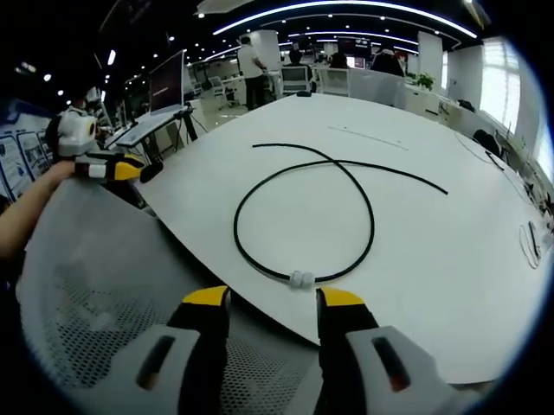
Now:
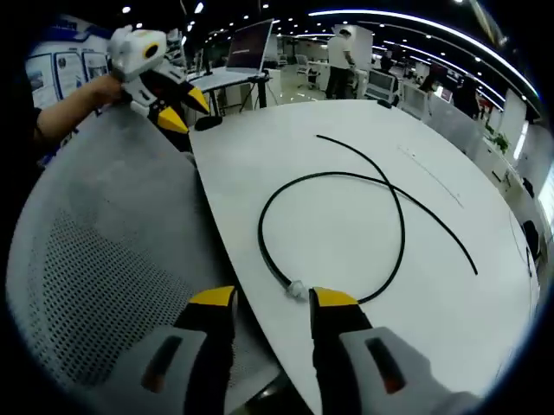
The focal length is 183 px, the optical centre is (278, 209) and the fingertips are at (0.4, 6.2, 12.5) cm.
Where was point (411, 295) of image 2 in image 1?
[397, 241]
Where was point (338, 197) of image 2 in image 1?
[293, 190]
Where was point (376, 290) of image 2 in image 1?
[361, 255]
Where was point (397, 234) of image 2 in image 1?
[360, 198]
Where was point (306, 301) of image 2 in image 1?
[310, 286]
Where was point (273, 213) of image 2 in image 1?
[243, 227]
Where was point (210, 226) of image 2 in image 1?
[193, 264]
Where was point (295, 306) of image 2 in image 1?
[303, 294]
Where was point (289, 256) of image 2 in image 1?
[275, 256]
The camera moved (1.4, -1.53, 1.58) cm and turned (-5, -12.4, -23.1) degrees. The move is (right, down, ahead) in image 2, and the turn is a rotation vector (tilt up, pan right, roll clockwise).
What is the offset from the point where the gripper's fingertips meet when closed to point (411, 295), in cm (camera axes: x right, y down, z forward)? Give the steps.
Match in image 1: (397, 241)
Lens distortion: too large to triangulate
Depth by eye ≈ 19.8 cm
Right of the camera ≈ 20.0 cm
Down from the camera ≈ 12.8 cm
Offset = (right, down, depth) - fingertips = (20.0, 12.8, 19.8) - (0.4, 6.2, 12.5) = (19.6, 6.6, 7.3) cm
Would closing now pinch that exact spot? no
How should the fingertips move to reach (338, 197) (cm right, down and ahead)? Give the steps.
Match in image 1: (293, 190)
Lens distortion: small
Without the rotation = (293, 190) rotated by (5, 12.4, 23.1) degrees = (344, 189)
Disparity in y = 189 - 197 = -8 px, too small to triangulate
Depth by eye ≈ 32.5 cm
Right of the camera ≈ 11.0 cm
Down from the camera ≈ -2.3 cm
Offset = (right, down, depth) - fingertips = (11.0, -2.3, 32.5) - (0.4, 6.2, 12.5) = (10.6, -8.5, 20.0) cm
Would closing now pinch that exact spot? no
